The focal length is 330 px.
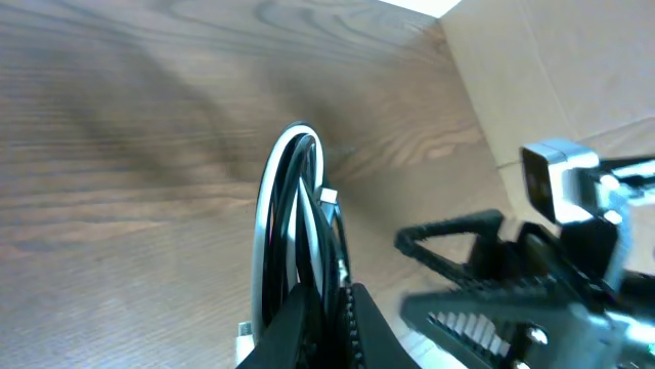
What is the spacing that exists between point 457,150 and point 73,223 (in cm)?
66.2

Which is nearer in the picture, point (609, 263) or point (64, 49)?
point (609, 263)

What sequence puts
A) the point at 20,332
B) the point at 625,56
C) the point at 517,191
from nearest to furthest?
the point at 20,332 → the point at 625,56 → the point at 517,191

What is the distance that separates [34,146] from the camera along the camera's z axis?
27.1cm

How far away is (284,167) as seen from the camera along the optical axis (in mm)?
109

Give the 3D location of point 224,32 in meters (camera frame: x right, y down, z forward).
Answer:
(-0.135, -0.195, 0.423)

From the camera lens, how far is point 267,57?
1.494ft

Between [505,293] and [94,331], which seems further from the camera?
[94,331]

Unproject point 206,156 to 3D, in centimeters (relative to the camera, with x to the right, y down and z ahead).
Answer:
(-13.5, -3.1, 36.1)

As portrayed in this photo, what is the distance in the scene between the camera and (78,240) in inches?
10.69

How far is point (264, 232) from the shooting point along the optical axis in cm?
10.3

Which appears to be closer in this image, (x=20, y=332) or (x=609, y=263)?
(x=609, y=263)

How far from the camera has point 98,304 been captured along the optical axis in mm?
268

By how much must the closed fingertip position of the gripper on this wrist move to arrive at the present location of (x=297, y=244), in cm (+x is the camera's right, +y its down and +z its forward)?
(-0.9, -1.5, 0.9)

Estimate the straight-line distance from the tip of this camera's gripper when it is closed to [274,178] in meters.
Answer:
0.041

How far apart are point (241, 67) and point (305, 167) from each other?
36.0 cm

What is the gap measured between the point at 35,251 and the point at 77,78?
15.9cm

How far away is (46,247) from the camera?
258mm

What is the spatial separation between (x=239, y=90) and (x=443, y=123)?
0.457m

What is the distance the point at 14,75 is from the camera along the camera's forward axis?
27.7 centimetres

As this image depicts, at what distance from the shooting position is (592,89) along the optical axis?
0.644 m

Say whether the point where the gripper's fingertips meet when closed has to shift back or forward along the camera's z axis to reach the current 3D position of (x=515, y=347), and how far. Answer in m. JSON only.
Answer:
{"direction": "forward", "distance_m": 0.070}

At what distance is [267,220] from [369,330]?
0.049 metres

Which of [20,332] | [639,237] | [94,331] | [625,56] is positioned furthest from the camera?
[639,237]

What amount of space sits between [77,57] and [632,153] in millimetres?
866

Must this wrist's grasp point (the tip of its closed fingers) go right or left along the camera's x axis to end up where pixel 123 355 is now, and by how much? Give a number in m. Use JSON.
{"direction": "left", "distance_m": 0.168}

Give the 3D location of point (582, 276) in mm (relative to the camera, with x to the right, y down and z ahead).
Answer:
(136, 49, 177)
